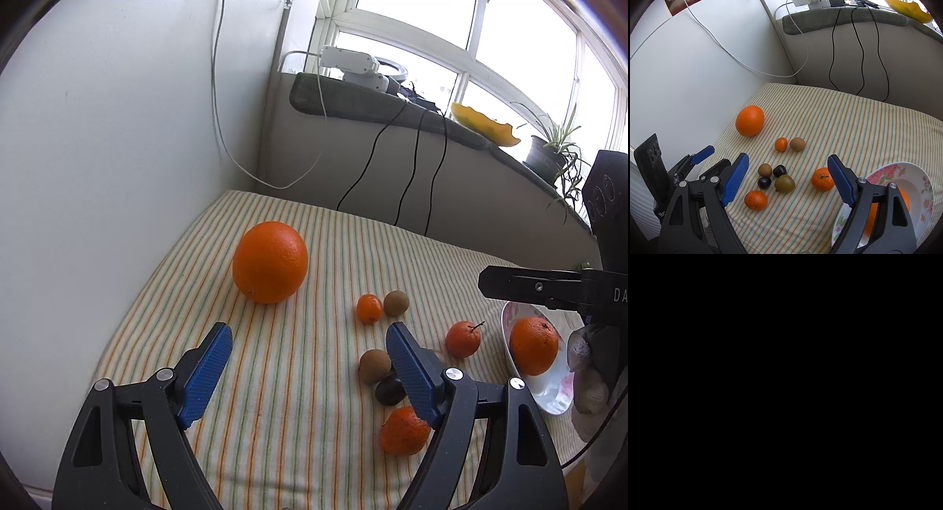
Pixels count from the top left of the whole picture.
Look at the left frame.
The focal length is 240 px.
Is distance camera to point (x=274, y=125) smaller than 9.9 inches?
No.
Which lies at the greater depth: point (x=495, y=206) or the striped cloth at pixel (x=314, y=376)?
Point (x=495, y=206).
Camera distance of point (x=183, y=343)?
6.4 inches.
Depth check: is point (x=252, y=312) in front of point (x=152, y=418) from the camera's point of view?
No.
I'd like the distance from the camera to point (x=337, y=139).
16.5 inches.
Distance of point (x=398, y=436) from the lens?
4.5 inches.
